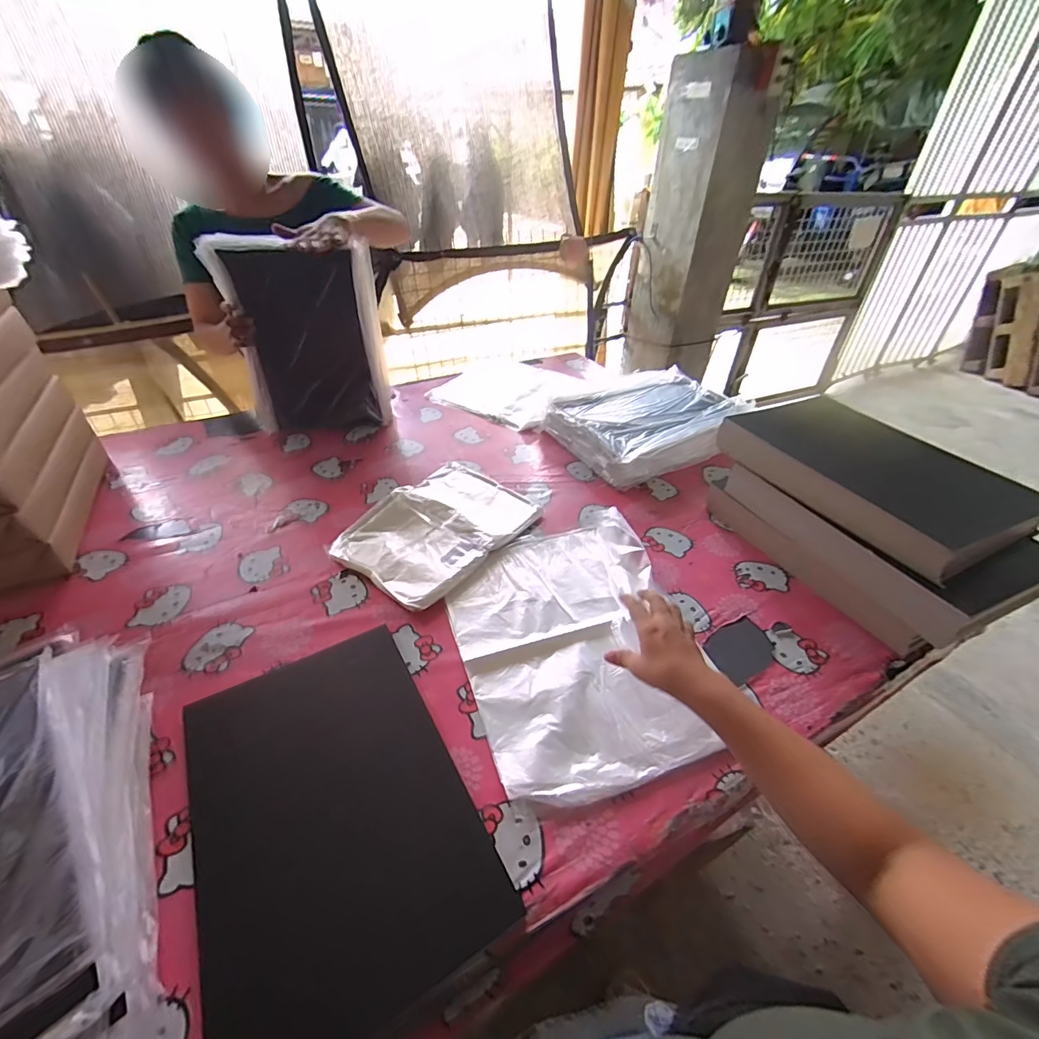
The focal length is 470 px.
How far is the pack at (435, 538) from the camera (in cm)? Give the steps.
Opposite edges: (329, 554), (540, 510)
Physical size ~ 38.2 cm
Size in the image = sqrt((540 - 329)**2 + (554 - 510)**2) = 216 px
Distance = focal length * physical size / size in the image = 470 * 38.2 / 216 = 83.1 cm
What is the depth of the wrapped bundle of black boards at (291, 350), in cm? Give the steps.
Opposite edges: (273, 235), (273, 433)
Physical size ~ 42.7 cm
Size in the image = 433 - 235 = 198 px
Distance = focal length * physical size / size in the image = 470 * 42.7 / 198 = 101.4 cm
